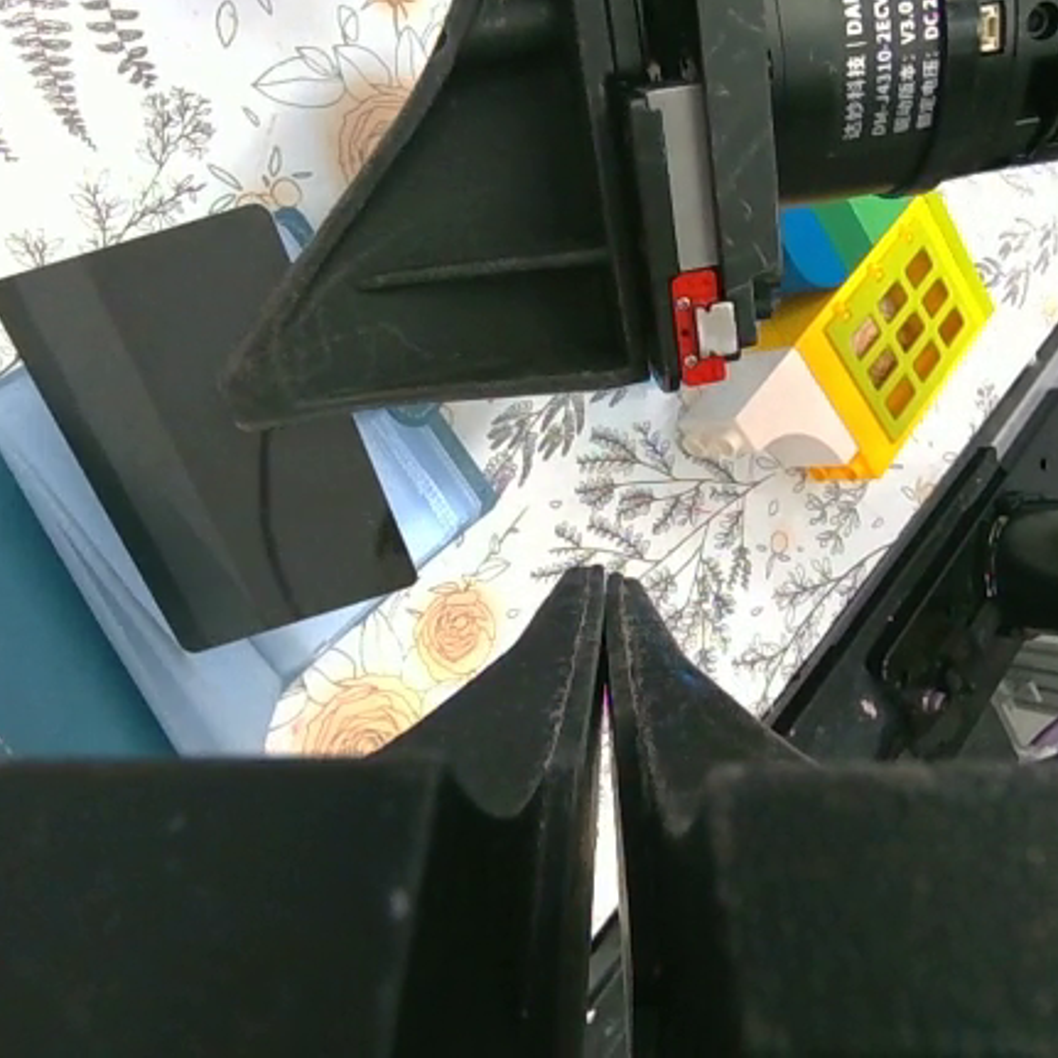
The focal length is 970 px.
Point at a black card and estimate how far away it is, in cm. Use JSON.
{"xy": [254, 531], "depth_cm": 19.4}
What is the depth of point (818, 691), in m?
0.39
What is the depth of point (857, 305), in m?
0.35
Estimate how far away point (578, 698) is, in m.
0.09
